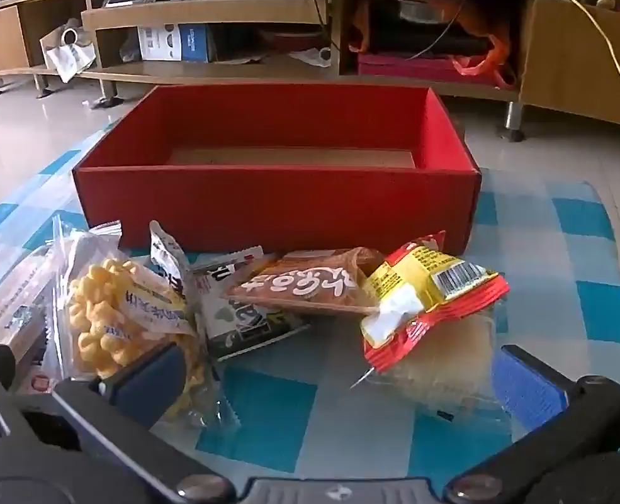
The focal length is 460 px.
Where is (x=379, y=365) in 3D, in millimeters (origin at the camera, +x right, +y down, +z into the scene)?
(31, 51, 206)

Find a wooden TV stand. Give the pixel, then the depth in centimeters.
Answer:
(270, 3), 87.4 centimeters

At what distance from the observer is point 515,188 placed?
0.40 m

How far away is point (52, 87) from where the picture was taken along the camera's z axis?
1420 mm

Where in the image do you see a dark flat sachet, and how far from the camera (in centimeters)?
[240, 324], 26.7 centimeters

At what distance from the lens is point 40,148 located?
3.627ft

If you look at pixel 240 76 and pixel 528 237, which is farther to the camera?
pixel 240 76

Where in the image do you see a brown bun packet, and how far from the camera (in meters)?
(308, 283), 0.238 meters

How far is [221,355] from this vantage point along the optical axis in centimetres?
25.4

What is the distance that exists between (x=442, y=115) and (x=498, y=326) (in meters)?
0.19

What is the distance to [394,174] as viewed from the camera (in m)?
0.29

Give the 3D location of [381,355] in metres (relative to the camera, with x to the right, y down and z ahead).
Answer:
(0.032, 0.047, 0.209)

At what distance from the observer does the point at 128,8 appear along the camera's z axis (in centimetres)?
98.9

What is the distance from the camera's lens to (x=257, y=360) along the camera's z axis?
0.27m

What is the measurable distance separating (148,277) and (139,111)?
0.760ft

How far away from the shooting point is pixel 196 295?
0.26 meters

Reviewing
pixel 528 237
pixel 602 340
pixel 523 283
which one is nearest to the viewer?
pixel 602 340

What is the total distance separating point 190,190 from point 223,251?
0.174 ft

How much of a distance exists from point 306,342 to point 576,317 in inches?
7.05

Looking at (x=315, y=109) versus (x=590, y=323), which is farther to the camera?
(x=315, y=109)

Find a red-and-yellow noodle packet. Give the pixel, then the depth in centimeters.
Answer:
(426, 298), 21.7 centimeters
